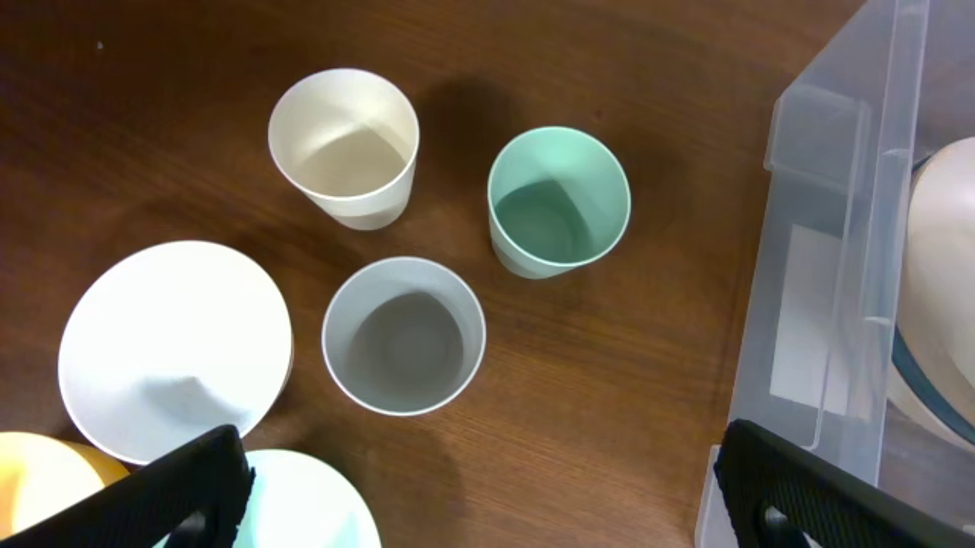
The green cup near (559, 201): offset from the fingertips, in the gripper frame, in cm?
Right: 4.8 cm, then down: 3.1 cm, then forward: 25.4 cm.
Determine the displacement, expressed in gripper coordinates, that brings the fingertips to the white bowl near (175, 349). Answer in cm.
Left: 19.6 cm, then down: 10.4 cm, then forward: 18.4 cm.
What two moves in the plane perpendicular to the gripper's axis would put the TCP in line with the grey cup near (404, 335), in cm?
Left: 5.5 cm, then down: 10.3 cm.
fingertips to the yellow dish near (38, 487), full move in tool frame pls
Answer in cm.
Left: 25.5 cm, then down: 15.9 cm, then forward: 12.6 cm.
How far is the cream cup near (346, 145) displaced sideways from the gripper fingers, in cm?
Left: 9.2 cm.
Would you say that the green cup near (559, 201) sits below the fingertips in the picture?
No.
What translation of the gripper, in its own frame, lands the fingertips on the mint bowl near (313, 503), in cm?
Left: 10.5 cm, then down: 18.0 cm, then forward: 13.4 cm.
